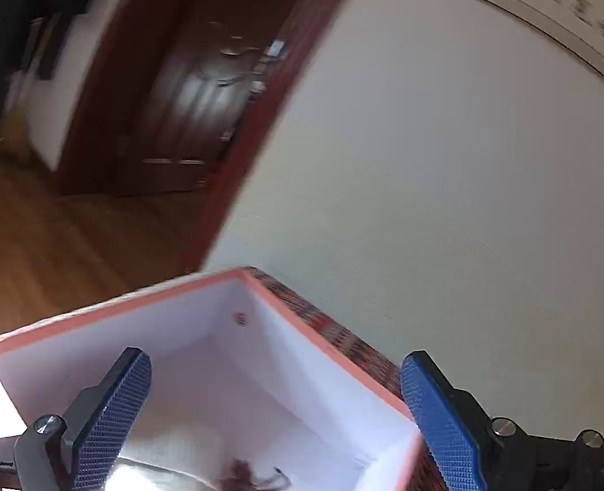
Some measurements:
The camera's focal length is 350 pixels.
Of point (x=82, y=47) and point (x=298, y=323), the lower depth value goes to point (x=298, y=323).
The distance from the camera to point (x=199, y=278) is 392 millimetres.
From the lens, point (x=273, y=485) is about 322 millimetres away.
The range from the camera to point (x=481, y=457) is 62 millimetres.
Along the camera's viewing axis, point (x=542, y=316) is 642 millimetres out.
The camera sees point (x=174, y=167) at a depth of 1836 millimetres.
